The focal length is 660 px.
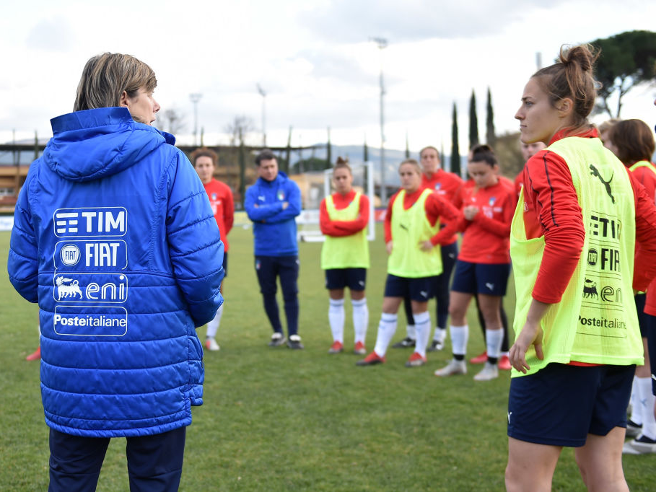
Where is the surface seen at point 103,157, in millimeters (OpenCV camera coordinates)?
(-718, -283, 2103)

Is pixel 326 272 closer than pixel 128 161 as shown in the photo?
No

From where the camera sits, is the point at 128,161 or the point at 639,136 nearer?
the point at 128,161

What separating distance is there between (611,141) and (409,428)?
8.14 ft

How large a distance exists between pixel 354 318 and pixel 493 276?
6.66 feet

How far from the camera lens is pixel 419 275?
22.4ft

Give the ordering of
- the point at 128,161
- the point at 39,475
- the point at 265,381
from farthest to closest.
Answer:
the point at 265,381
the point at 39,475
the point at 128,161

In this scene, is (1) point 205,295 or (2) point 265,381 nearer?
(1) point 205,295

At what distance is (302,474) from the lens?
398 cm

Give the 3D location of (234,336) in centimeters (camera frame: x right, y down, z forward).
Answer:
(-123, 120, 868)

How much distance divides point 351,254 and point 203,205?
550 cm

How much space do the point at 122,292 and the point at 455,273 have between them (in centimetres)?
483

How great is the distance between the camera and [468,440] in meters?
4.64

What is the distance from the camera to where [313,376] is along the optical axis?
6.54 meters

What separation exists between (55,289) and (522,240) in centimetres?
164

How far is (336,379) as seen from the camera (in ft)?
21.1

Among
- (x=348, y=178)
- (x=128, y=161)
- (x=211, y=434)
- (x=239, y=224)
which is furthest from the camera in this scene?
(x=239, y=224)

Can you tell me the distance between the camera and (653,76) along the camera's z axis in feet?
131

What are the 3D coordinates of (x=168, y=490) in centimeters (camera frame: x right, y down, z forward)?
(-53, 81, 217)

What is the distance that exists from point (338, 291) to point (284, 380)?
177 cm

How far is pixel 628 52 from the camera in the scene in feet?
135

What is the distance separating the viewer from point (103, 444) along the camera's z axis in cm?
229

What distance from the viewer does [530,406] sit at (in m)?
2.23
